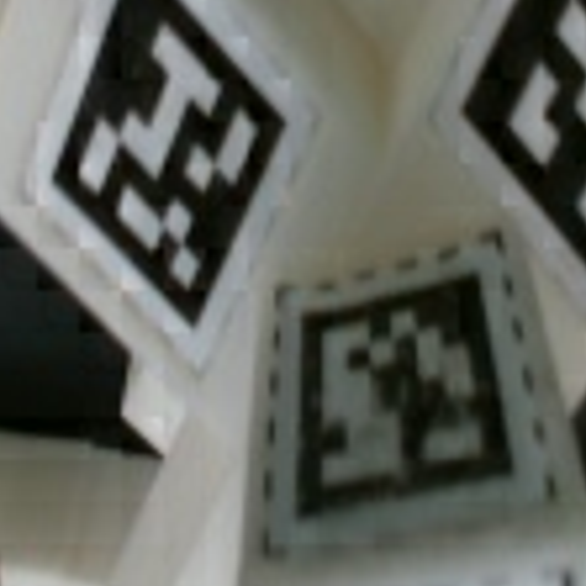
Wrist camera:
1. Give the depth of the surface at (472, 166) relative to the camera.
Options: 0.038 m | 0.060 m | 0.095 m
0.095 m
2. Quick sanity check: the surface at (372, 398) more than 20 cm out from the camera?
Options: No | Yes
No
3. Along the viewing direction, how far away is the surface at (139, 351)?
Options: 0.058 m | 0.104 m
0.104 m
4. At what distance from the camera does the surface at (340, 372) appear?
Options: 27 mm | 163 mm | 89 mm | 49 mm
89 mm
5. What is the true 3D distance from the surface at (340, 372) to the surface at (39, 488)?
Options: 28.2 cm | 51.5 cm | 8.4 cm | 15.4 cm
15.4 cm
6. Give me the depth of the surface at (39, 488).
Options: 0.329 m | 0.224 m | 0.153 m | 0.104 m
0.224 m
